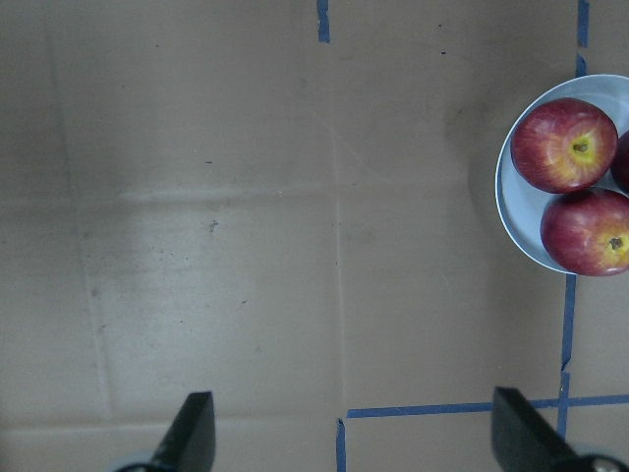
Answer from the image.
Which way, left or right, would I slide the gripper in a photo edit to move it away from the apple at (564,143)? left
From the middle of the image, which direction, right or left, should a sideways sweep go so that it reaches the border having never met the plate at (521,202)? left
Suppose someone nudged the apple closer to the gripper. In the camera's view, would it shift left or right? left
